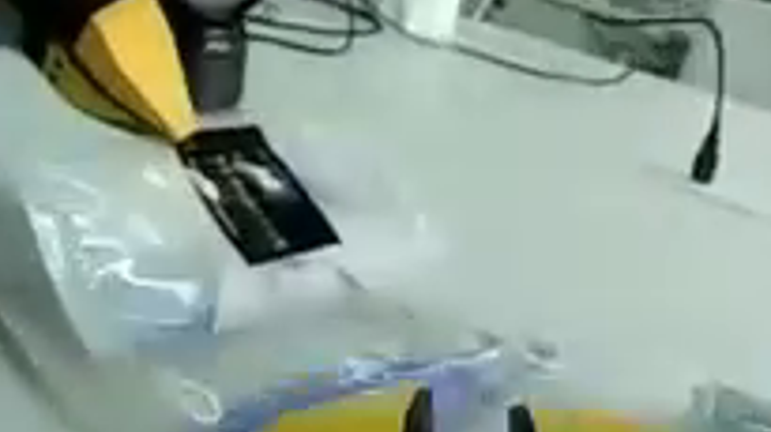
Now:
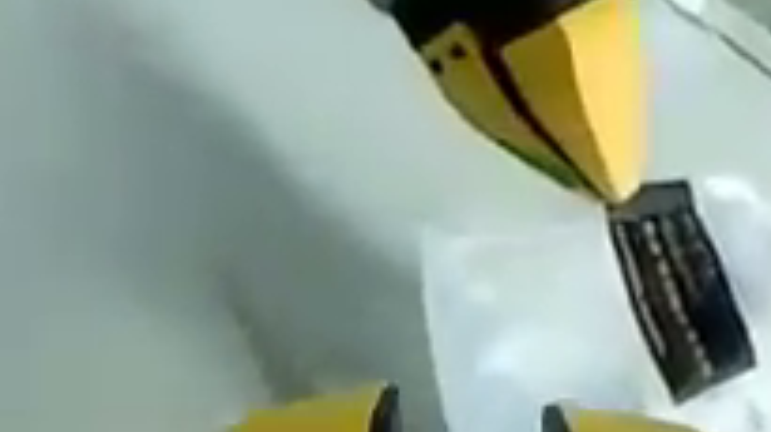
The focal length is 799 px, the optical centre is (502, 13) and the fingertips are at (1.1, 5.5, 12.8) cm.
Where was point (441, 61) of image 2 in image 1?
[54, 74]
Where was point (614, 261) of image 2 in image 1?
[190, 183]
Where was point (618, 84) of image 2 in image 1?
[146, 49]
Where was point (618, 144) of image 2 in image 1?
[160, 94]
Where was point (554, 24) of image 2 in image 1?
[91, 21]
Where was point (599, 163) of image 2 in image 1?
[155, 113]
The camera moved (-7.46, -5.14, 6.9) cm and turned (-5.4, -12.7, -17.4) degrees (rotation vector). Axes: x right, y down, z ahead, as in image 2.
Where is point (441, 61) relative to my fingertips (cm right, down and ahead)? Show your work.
Match in image 1: (54, 74)
Lens distortion: too large to triangulate
Estimated depth: about 19.1 cm
Right of the camera = (x - centre x) * depth / focal length = (441 - 502) * 19.1 / 799 = -1.5 cm
Down from the camera = (y - centre y) * depth / focal length = (61 - 13) * 19.1 / 799 = 1.1 cm
Offset = (right, down, depth) - fingertips = (-1.5, 1.1, 19.1) - (1.1, 5.5, 12.8) = (-2.6, -4.4, 6.3) cm
Would closing now pinch that exact spot? no
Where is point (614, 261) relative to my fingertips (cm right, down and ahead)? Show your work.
Match in image 1: (190, 183)
Lens distortion: too large to triangulate
Estimated depth: about 17.0 cm
Right of the camera: about 2.5 cm
Down from the camera: about 5.5 cm
Offset = (right, down, depth) - fingertips = (2.5, 5.5, 17.0) - (1.1, 5.5, 12.8) = (1.4, 0.0, 4.2) cm
Would closing now pinch that exact spot? no
